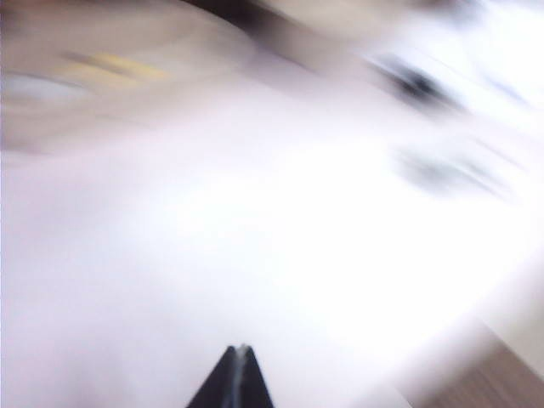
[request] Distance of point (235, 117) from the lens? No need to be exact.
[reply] 30 centimetres
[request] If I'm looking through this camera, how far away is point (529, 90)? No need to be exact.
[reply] 35 centimetres
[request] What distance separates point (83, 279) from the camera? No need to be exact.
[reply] 20 centimetres
